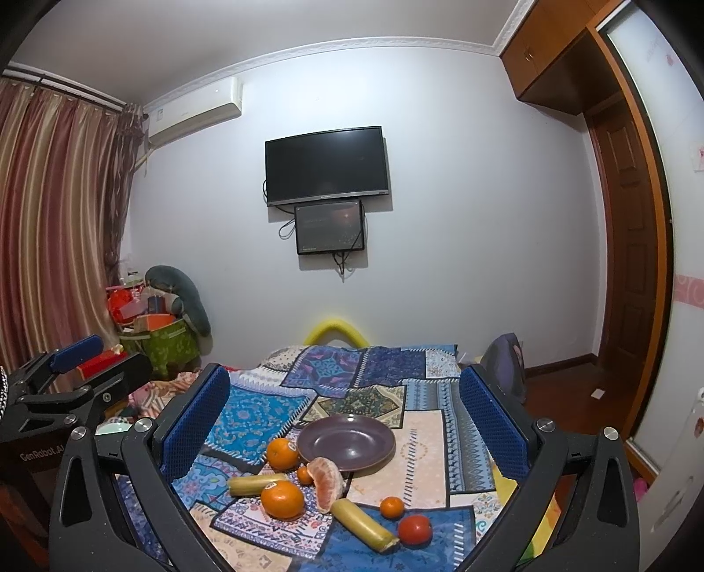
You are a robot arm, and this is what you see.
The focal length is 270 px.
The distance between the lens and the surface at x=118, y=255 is 63.4 inches.
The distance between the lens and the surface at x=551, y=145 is 51.9 inches.
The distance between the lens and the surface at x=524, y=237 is 57.3 inches.
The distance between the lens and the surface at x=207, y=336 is 69.7 inches.
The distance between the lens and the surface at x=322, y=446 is 19.0 inches.
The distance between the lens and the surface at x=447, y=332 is 63.0 inches.
